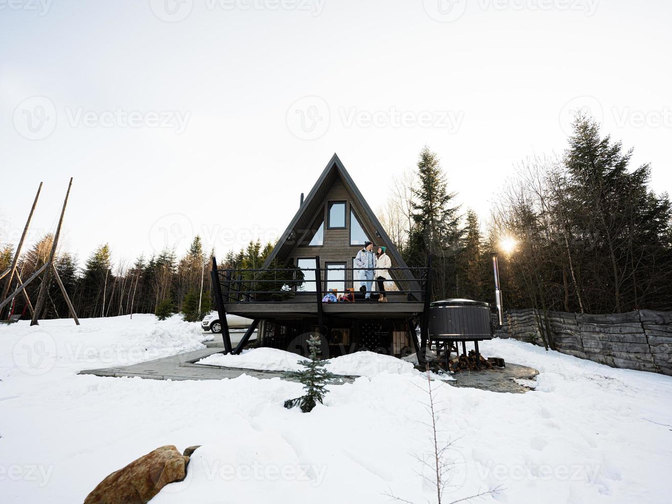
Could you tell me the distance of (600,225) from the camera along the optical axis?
12540 mm

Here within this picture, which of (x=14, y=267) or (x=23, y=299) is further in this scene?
(x=23, y=299)

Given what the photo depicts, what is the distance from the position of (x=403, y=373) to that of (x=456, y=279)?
1939cm

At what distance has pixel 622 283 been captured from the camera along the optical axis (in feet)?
40.7

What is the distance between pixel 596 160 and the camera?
50.0ft

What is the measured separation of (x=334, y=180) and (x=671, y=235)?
579 inches

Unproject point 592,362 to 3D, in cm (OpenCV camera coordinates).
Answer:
(862, 373, 996)

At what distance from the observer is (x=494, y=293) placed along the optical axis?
74.0 feet

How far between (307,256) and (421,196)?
1697 centimetres

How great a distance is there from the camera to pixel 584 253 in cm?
1320

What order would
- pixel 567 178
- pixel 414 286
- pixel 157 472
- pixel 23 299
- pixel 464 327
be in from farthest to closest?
pixel 23 299, pixel 567 178, pixel 414 286, pixel 464 327, pixel 157 472

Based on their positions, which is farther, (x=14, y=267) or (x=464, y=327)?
(x=14, y=267)

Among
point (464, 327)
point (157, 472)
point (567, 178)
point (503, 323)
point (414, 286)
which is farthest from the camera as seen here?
point (503, 323)

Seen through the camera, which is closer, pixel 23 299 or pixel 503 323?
pixel 503 323

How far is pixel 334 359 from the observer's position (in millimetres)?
8206

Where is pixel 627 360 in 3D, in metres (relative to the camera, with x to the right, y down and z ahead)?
(8.66, 3.22, 8.77)

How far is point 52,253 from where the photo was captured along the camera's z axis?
17.4m

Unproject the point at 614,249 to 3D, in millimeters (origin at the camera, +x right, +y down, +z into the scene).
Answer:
(11613, -116, 12296)

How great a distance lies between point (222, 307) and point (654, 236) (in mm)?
17851

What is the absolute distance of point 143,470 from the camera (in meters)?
2.77

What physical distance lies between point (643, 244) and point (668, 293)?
2243 millimetres

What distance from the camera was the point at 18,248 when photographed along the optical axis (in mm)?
16624

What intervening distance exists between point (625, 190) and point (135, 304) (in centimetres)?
5629
